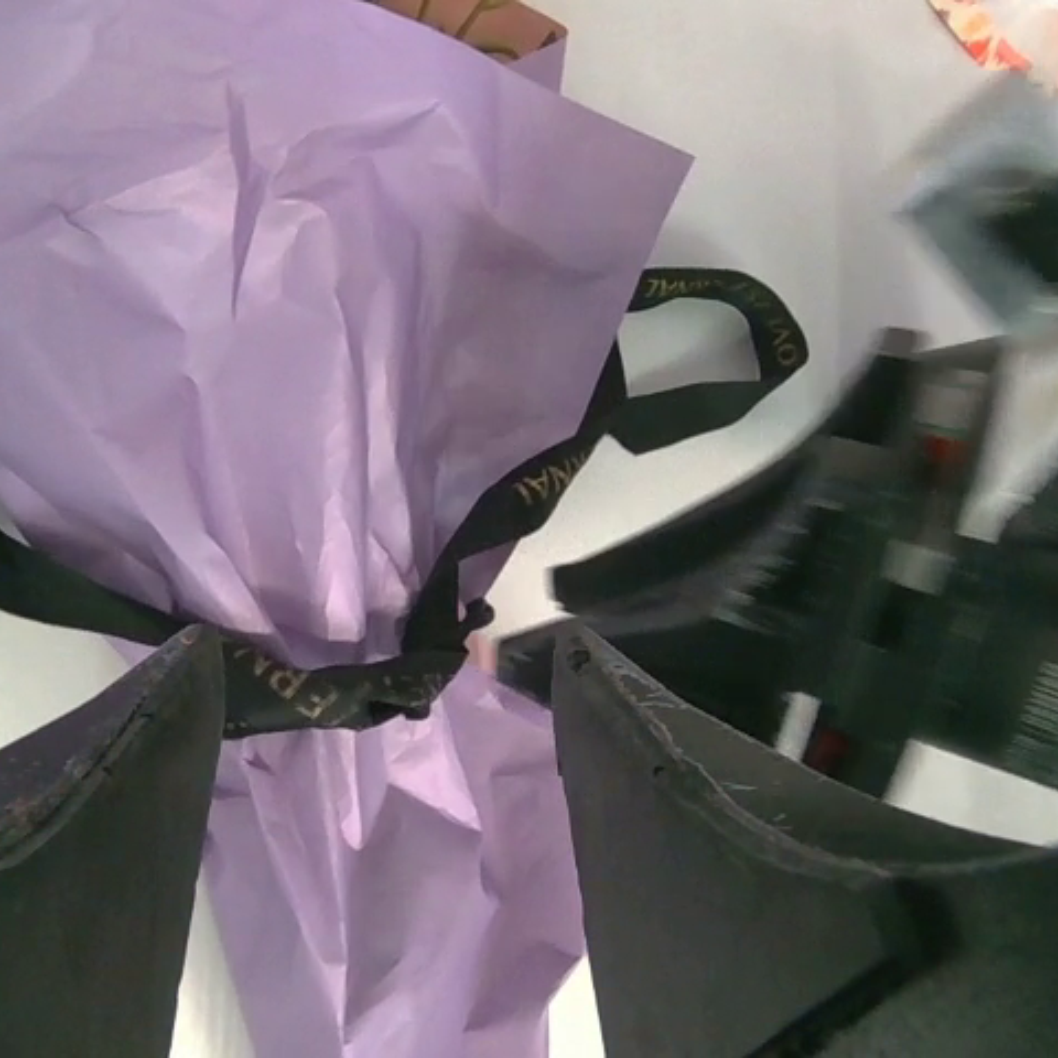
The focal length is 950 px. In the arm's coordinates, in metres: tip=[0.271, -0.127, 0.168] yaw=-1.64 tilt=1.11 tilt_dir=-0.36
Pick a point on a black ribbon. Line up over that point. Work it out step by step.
Black ribbon: at (318, 688)
Going straight down, the gripper lands at: (125, 659)
Gap right in the image ≈ 0.028 m
Gap up in the image ≈ -0.008 m
Image right, in the arm's axes = (cos(yaw), sin(yaw)) = (cos(-1.64), sin(-1.64)) = (-0.069, -0.998)
Image up, in the arm's axes = (-sin(yaw), cos(yaw)) = (0.998, -0.069)
Move = gap right × image right + gap up × image up = 0.028 × (-0.069, -0.998) + (-0.008) × (0.998, -0.069) = (-0.010, -0.027) m
New position = tip + move = (0.271, -0.127) + (-0.010, -0.027) = (0.261, -0.154) m
Length of the move = √((-0.010)² + (-0.027)²) = 0.029 m
Lined up before moving (within 0.02 m)? 0.029 ≥ 0.02, so no
